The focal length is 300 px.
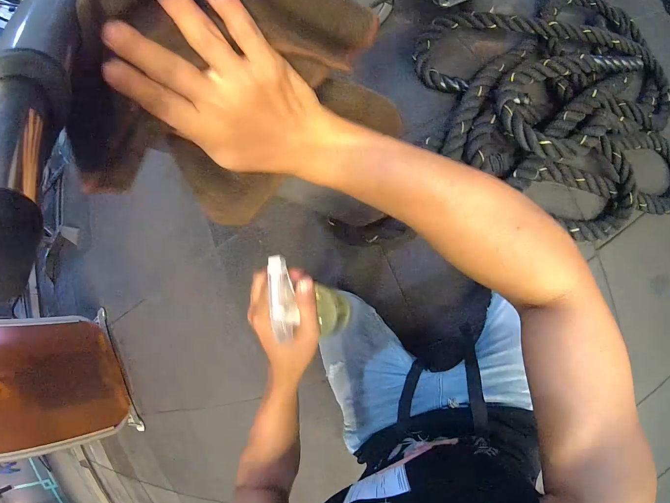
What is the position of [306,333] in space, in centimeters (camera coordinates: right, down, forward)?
(-3.0, 8.8, 31.7)

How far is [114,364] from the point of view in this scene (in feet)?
3.857

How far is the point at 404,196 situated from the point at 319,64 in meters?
0.110

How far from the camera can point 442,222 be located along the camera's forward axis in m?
0.206

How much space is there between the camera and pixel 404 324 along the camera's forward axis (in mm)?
702

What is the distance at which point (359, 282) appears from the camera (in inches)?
30.15

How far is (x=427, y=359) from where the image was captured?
651 mm

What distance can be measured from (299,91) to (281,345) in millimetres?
251

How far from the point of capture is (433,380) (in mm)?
493

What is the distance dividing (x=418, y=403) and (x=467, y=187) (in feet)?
1.368

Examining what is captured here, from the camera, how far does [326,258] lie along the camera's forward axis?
0.803m

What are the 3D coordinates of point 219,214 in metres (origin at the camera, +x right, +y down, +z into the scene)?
(-0.116, -0.037, 0.288)

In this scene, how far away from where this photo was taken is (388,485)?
9.69 inches

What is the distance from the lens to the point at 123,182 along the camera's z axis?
0.175 m

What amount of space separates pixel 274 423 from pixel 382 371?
0.889 feet

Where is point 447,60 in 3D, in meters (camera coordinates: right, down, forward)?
(0.314, -0.514, 0.660)
